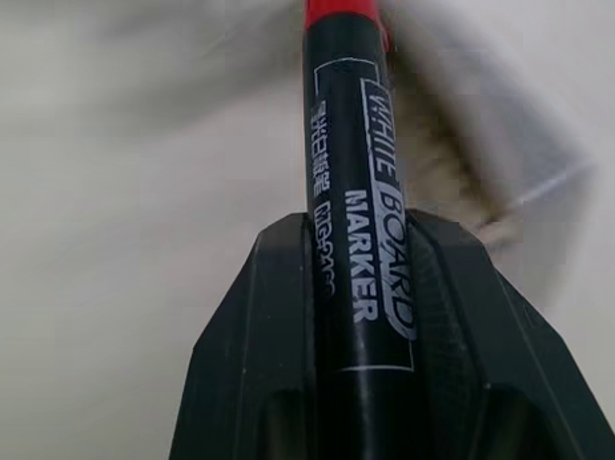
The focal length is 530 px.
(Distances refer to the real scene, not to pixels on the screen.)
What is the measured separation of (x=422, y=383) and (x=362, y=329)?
0.034 ft

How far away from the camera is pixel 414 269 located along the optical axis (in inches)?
3.15

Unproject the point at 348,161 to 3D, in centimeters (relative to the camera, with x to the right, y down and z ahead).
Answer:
(0.7, -1.2, 9.0)

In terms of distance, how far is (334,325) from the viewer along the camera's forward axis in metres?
0.07

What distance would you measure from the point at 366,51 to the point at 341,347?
63 mm

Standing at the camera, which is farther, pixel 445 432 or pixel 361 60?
pixel 361 60

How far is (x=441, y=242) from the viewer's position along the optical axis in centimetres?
7.6

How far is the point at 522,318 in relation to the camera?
6.5 centimetres

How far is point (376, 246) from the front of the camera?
80mm

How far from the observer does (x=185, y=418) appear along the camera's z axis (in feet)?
0.19

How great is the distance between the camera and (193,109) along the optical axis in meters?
0.22

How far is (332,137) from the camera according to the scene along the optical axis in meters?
0.09

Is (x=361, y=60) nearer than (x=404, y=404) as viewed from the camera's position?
No

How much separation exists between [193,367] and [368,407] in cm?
2.3

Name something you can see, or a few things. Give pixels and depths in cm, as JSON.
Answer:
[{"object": "marker", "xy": [353, 216], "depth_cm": 8.4}]

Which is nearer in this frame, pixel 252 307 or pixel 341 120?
pixel 252 307

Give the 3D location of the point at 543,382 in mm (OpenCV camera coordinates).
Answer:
(26, 17, 59)

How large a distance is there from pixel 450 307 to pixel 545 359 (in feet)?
0.04
